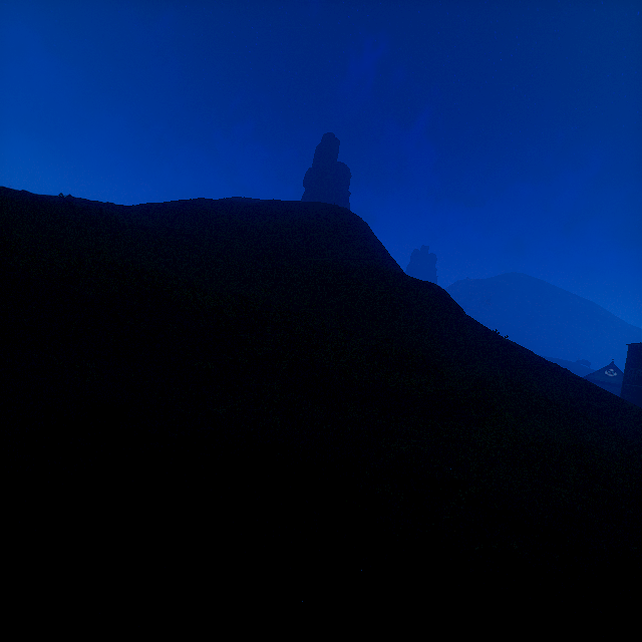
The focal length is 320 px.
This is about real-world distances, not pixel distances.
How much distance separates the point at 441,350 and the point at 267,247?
58.6 ft

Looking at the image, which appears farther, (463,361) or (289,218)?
(289,218)

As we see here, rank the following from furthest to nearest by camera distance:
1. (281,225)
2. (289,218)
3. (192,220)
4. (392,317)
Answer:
1. (289,218)
2. (281,225)
3. (192,220)
4. (392,317)

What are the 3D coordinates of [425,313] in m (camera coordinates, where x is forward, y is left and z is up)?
(27.28, -8.91, 0.64)

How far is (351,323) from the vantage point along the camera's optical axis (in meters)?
21.2

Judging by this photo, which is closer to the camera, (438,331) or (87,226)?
(87,226)

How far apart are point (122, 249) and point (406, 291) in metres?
21.3

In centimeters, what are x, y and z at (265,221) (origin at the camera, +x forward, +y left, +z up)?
(3725, 646, 1158)

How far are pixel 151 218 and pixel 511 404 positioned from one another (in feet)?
112

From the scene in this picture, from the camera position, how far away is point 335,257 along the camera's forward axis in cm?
3450

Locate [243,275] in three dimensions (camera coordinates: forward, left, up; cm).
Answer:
(2512, 608, 357)

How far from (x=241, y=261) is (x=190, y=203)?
1482 cm

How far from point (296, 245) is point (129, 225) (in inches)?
576

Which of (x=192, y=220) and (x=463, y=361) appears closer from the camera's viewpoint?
(x=463, y=361)

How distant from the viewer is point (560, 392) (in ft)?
81.9

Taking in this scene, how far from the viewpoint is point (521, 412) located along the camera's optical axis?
18391 millimetres

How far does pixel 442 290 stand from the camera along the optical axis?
32250 millimetres

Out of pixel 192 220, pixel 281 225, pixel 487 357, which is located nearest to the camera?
pixel 487 357

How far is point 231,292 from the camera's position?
2038 cm

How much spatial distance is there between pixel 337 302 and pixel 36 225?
17.5 metres

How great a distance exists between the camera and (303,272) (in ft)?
87.7

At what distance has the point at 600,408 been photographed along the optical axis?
25703mm

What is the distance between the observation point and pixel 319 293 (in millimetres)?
23375
